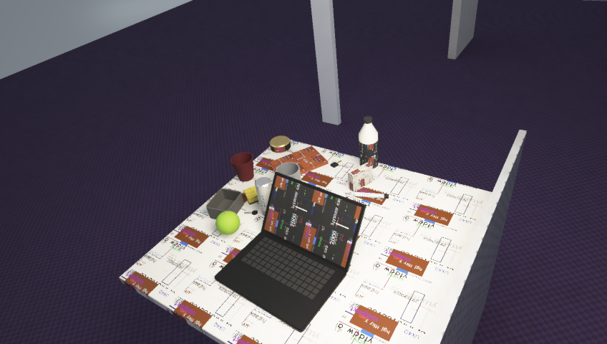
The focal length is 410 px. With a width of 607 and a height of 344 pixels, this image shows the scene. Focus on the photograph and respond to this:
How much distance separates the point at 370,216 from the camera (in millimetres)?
1336

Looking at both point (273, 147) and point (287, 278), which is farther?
point (273, 147)

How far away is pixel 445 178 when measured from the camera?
2.368 metres

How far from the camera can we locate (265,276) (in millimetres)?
1177

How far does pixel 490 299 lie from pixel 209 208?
1.215m

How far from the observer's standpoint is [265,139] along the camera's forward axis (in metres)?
2.935

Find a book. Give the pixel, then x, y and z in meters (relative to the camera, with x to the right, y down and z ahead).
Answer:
(303,158), at (0.001, -0.052, 1.620)

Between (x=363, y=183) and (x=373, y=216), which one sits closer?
(x=373, y=216)

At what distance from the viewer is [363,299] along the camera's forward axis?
3.587 feet

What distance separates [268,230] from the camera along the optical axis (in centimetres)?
130.9

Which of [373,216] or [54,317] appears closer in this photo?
[373,216]

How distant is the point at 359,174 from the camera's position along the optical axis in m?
1.413

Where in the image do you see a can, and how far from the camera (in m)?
(280,144), 1.678 m

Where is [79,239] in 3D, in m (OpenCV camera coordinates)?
(-1.255, 0.378, 2.316)

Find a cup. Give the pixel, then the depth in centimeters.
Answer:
(245, 169), 152.1 centimeters

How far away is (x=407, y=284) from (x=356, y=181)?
1.384 feet

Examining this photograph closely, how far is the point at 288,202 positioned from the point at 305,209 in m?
0.063

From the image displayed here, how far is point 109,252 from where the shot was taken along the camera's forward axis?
2.206 meters

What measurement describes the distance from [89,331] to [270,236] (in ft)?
3.640

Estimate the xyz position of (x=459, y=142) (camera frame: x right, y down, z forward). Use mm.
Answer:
(995, -189, 2636)
